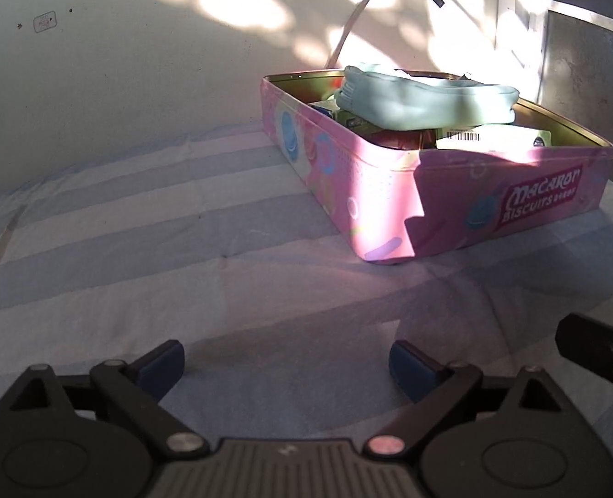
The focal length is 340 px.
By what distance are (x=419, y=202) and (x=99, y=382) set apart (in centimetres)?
16.7

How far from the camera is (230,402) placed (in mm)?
135

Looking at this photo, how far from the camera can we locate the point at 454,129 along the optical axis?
27.2 cm

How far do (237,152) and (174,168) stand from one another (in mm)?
70

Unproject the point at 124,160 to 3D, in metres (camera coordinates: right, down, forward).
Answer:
(-0.222, -0.112, 0.370)

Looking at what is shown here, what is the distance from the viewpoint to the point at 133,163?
35.8 cm

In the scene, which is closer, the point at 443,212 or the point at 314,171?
the point at 443,212

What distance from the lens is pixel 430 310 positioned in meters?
0.174

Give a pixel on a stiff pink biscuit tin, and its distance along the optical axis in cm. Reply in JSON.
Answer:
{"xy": [388, 200], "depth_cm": 17.5}

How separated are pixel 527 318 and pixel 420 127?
15.7 centimetres

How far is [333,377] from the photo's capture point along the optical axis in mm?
145

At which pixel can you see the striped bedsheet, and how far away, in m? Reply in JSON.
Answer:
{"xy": [111, 226], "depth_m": 0.246}

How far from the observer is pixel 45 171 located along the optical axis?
1.267ft

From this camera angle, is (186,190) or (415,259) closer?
(415,259)

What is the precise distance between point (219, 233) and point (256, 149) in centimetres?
16.2

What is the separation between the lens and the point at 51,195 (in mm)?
311

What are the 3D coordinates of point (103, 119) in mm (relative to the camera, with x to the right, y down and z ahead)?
(-275, -183, 388)

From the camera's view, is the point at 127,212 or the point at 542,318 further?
the point at 127,212

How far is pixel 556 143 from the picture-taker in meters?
0.315
